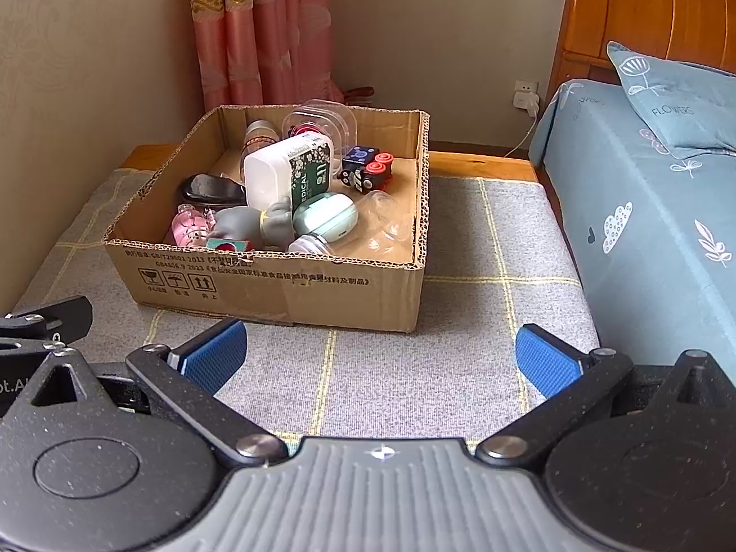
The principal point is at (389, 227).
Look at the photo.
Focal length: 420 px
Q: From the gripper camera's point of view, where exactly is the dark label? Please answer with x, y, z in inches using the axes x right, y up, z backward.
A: -2.6, 2.0, -15.3
